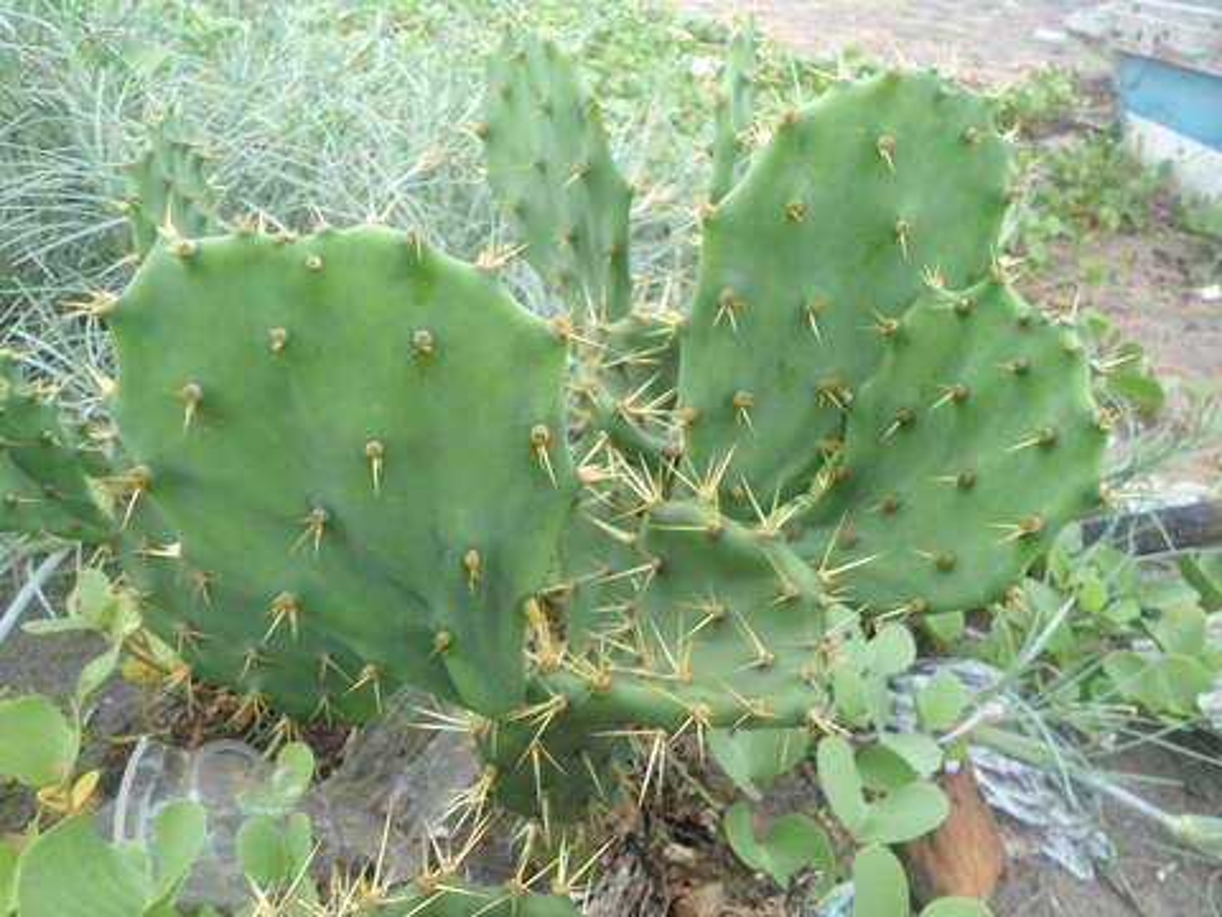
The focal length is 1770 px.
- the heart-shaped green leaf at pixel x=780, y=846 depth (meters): 0.82
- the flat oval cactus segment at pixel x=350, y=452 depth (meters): 0.66
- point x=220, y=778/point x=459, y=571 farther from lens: point x=220, y=778
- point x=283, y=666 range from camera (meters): 0.81
